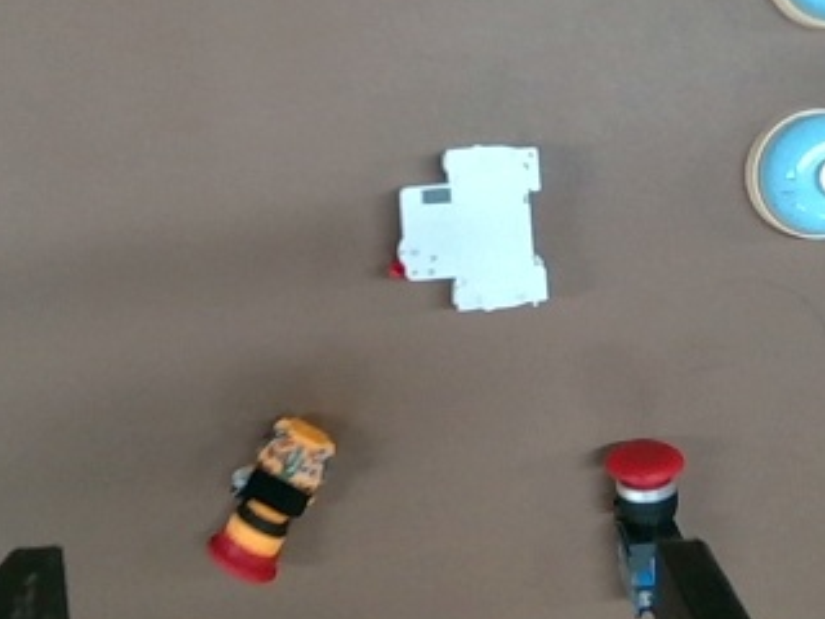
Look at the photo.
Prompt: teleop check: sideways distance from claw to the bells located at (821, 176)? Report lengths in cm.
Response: It's 20 cm right.

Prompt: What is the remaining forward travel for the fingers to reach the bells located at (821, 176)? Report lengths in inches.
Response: The bells located at (821, 176): 12 in.

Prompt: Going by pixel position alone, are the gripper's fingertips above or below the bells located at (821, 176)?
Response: The gripper's fingertips appear below the bells located at (821, 176) in the photo.

